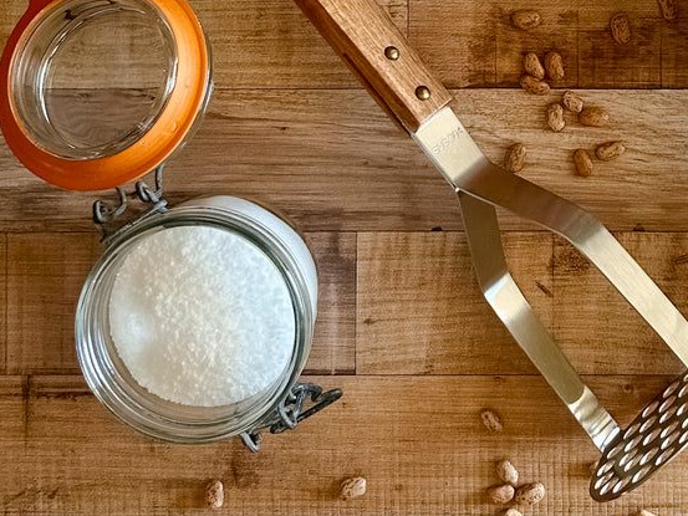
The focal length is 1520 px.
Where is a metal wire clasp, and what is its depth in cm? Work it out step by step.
Pixel: (292, 410)
Endpoints: (243, 443), (341, 389)
Size in the image = √((341 − 243)² + (443 − 389)²) = 112 px
Physical size ≈ 4.2 cm
Depth = focal length × physical size ÷ size in the image = 1520 × 4.2 ÷ 112 = 57.0 cm
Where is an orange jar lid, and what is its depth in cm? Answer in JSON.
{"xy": [101, 77], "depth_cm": 58.4}
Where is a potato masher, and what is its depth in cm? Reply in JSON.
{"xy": [483, 184], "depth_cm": 57.3}
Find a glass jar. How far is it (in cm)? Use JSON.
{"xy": [116, 138], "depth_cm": 57.6}
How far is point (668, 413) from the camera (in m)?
0.59
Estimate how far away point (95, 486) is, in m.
0.60
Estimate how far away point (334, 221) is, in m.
0.60
